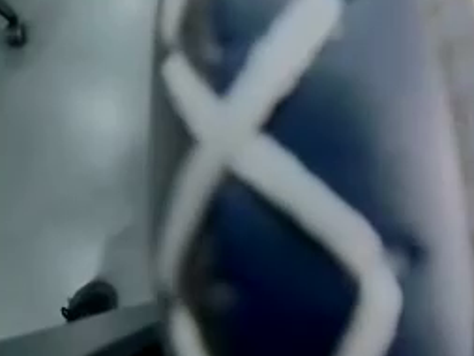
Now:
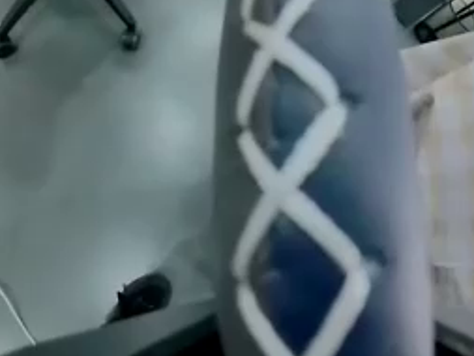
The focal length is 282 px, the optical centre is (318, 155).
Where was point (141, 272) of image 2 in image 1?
[84, 281]
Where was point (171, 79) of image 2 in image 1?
[68, 67]
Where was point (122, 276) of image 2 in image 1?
[66, 288]
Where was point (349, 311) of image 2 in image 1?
moved
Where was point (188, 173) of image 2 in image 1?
[105, 166]
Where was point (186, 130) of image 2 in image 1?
[94, 120]
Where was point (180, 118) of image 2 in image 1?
[86, 109]
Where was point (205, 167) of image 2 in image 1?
[122, 156]
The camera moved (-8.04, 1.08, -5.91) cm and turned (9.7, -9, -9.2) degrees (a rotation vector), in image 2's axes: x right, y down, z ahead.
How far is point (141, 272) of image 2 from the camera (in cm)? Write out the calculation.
Same point in image 1: (84, 281)
Lens distortion: too large to triangulate
Estimated depth ~ 63.9 cm
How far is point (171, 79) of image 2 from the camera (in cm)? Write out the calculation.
Same point in image 1: (68, 67)
Lens distortion: too large to triangulate
Estimated depth ~ 78.1 cm
